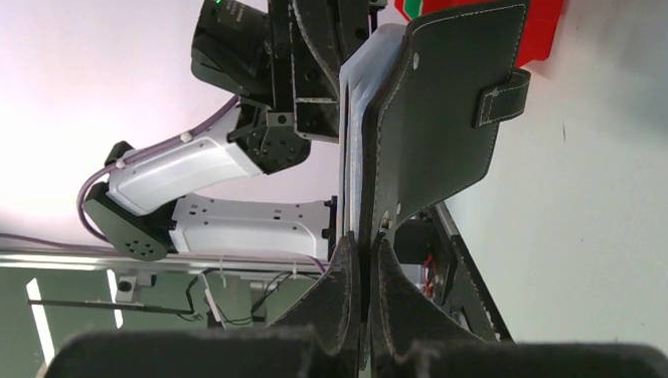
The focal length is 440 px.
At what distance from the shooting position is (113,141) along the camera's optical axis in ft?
2.83

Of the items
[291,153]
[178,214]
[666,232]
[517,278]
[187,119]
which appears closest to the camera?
[666,232]

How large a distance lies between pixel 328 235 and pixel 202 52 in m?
0.27

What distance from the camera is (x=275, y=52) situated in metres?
0.29

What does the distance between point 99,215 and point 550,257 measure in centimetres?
45.6

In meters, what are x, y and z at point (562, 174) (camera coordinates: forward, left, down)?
(0.275, -0.152, -0.010)

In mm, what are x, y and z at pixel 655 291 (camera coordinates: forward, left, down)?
(186, -148, 47)

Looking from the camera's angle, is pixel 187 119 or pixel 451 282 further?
pixel 187 119

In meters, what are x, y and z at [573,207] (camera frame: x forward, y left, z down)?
(0.259, -0.151, 0.012)

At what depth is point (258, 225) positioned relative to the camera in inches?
21.33

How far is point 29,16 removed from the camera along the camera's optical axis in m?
0.78

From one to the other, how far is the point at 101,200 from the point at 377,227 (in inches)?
17.15

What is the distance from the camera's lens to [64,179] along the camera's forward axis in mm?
899

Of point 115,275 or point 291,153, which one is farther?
point 115,275

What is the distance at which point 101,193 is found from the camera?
0.48m

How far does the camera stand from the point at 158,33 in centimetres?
78.0

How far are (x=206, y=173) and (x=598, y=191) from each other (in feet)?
1.17

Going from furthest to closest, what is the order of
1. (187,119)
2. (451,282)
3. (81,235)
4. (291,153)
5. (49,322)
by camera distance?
(49,322) → (81,235) → (187,119) → (451,282) → (291,153)

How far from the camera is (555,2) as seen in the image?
0.29 meters

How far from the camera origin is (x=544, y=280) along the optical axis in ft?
0.95

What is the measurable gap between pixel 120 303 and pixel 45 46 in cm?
52.3

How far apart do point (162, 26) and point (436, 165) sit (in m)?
0.75

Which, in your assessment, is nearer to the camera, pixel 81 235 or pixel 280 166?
pixel 280 166
